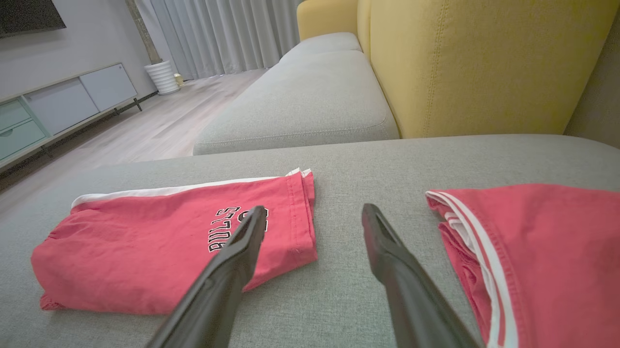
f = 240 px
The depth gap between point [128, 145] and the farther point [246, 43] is 1.64m.
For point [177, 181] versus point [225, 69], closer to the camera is point [177, 181].
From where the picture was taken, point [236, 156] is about 0.44m away.
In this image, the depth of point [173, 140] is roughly 1.65m.
